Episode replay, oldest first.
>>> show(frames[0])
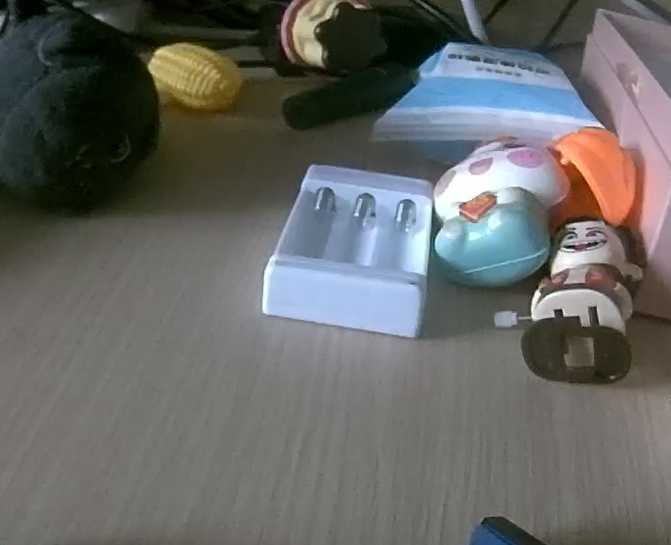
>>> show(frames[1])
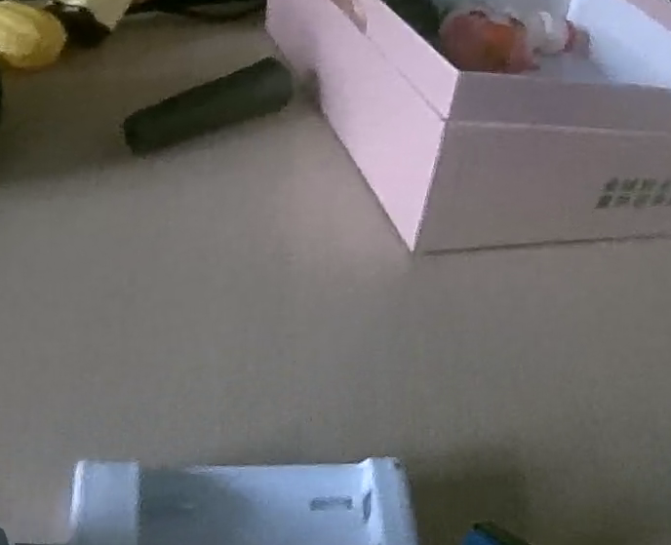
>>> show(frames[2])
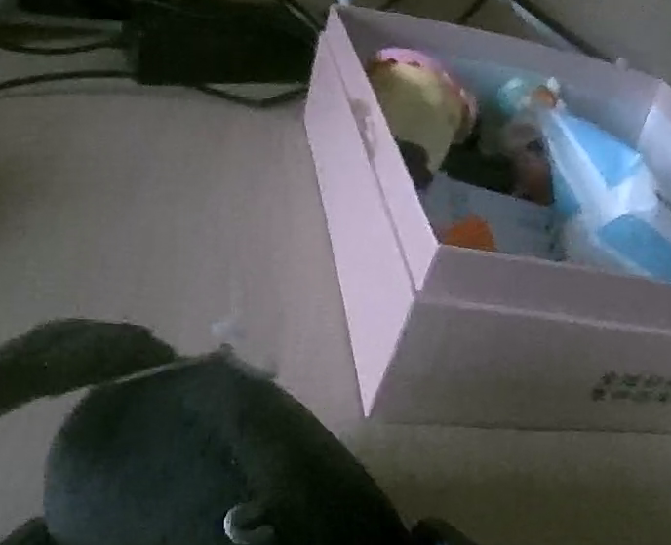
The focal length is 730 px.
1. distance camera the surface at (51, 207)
11.0in.
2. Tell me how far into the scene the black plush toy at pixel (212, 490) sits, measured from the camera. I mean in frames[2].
4.8in.
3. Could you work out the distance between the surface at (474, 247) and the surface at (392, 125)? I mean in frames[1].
2.0in.
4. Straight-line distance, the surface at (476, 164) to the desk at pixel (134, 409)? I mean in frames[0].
5.4in.
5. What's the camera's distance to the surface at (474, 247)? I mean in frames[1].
10.2in.
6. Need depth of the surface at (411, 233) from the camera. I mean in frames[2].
8.3in.
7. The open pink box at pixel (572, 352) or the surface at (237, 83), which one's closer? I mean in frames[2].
The open pink box at pixel (572, 352).
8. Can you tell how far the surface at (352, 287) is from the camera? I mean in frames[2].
10.3in.
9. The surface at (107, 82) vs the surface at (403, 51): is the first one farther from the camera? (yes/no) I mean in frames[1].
Yes.
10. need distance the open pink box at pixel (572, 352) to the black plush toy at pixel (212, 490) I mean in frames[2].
5.5in.
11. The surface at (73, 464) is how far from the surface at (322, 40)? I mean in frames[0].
10.5in.
